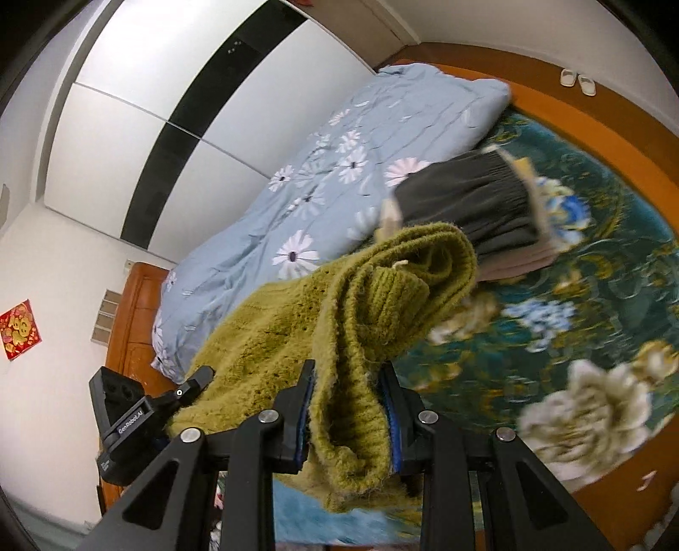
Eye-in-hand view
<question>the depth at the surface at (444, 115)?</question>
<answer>58.2 cm</answer>
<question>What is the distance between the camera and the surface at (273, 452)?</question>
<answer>6.7 cm</answer>
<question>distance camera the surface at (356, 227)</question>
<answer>72.1 cm</answer>
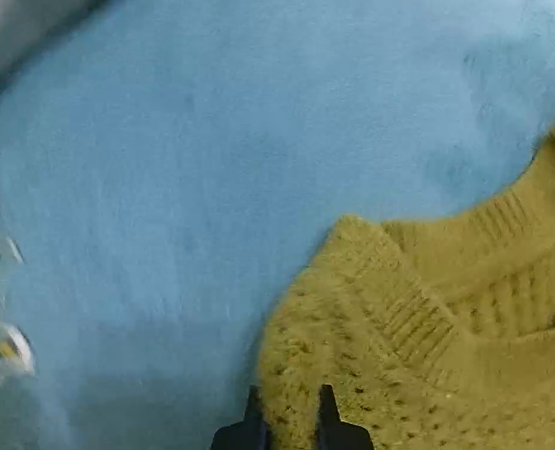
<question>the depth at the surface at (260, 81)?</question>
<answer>15.3 cm</answer>
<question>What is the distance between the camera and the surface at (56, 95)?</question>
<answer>15.6 cm</answer>
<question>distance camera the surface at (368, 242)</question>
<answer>12.8 cm</answer>
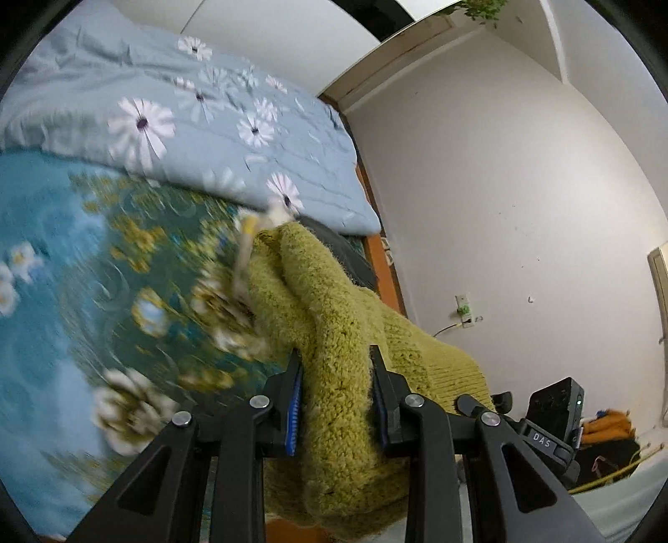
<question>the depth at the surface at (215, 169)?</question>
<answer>52.9 cm</answer>
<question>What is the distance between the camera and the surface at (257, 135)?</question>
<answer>68.1 cm</answer>
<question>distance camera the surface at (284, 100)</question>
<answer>89.9 cm</answer>
